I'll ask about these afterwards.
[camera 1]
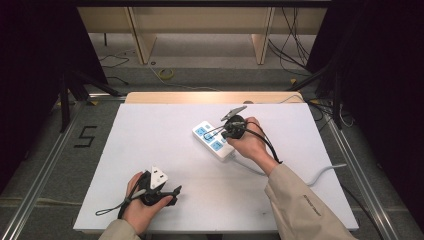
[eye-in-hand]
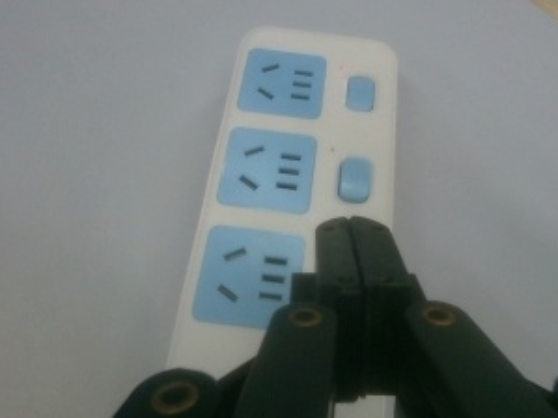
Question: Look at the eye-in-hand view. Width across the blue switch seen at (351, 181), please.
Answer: 0.012 metres

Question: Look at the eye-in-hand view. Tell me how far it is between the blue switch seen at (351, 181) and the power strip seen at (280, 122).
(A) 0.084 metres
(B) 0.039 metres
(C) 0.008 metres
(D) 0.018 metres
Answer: B

